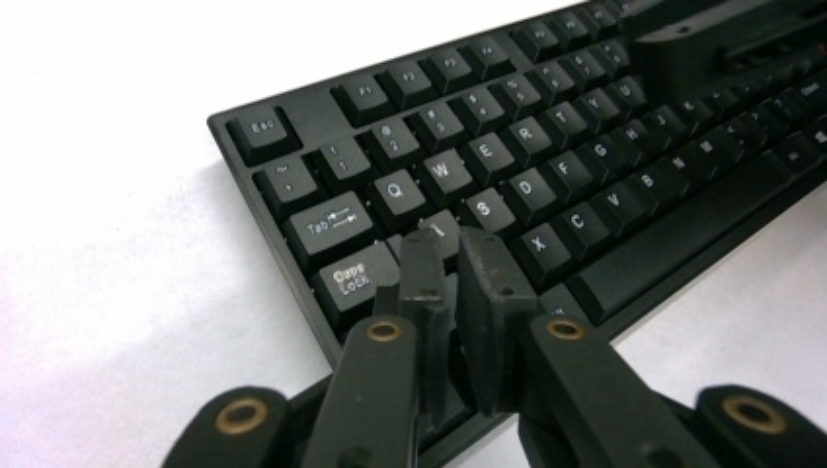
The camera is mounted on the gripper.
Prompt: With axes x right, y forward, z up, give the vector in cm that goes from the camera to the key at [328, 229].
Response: [-2.5, 12.7, 0.2]

